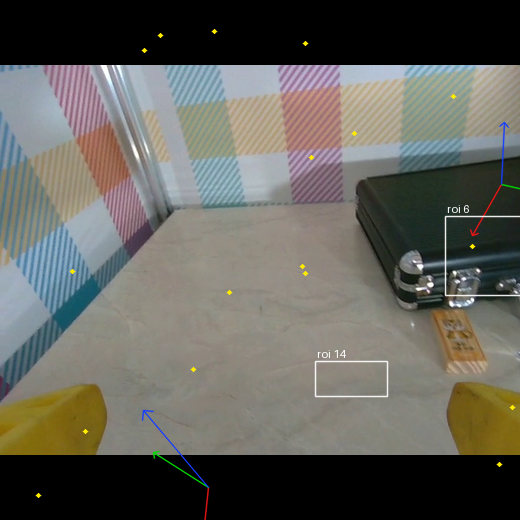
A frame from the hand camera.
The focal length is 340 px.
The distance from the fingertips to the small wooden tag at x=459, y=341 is 0.244 meters.
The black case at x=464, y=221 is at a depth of 0.335 meters.
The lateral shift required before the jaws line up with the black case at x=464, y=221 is 0.190 meters right.
